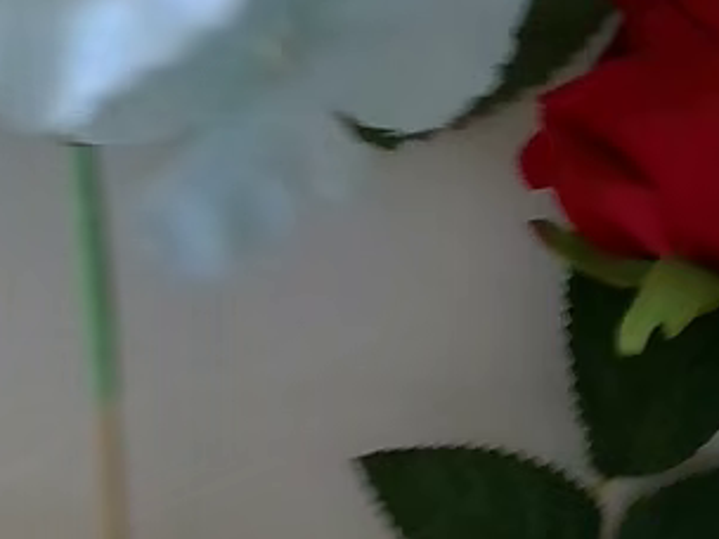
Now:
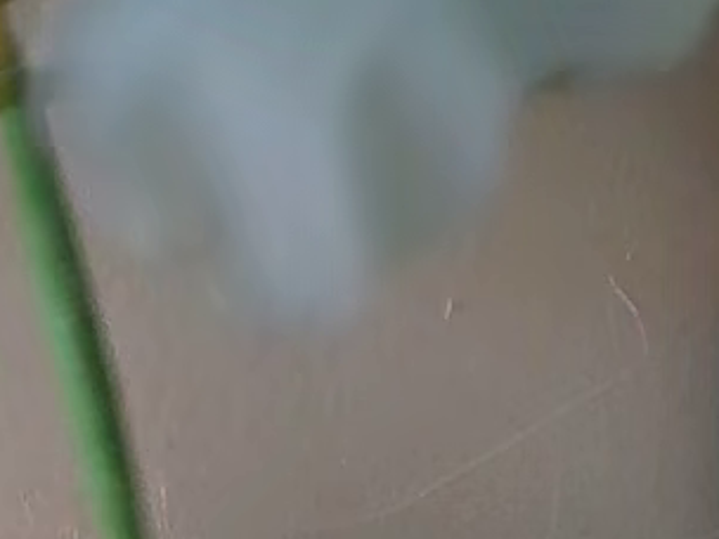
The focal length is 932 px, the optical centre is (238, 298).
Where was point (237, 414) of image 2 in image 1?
[231, 305]
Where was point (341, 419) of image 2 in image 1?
[291, 308]
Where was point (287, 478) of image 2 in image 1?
[259, 341]
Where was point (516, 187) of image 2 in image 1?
[395, 177]
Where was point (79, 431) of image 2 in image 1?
[140, 312]
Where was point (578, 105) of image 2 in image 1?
[432, 130]
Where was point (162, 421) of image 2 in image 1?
[188, 308]
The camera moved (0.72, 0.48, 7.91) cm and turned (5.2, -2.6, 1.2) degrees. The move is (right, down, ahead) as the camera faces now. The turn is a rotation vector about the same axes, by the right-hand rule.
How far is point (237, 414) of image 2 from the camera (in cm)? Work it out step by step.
Match in image 1: (231, 305)
Lens distortion: small
Without the rotation = (231, 305) rotated by (-5.2, 2.6, -1.2) degrees = (274, 390)
Shift in x = 274 − 237 = 37 px
Pixels from centre = 274 − 238 = 36 px
Depth = (focal length × move right − pixels from centre × move ahead) ÷ shift = (932 × 0.72 − 36 × 7.91) ÷ 37 = (671.04 − 284.76) ÷ 37 = 386.28 ÷ 37 = 10.4 cm
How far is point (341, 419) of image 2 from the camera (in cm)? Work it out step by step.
Match in image 1: (291, 308)
Lens distortion: small
Without the rotation = (291, 308) rotated by (-5.2, 2.6, -1.2) degrees = (335, 392)
Shift in y = 392 − 419 = -27 px
Pixels from centre = 392 − 298 = 94 px
Depth = (focal length × move down − pixels from centre × move ahead) ÷ shift = (932 × 0.48 − 94 × 7.91) ÷ (-27) = (447.36 − 743.54) ÷ (-27) = -296.18 ÷ (-27) = 11.0 cm
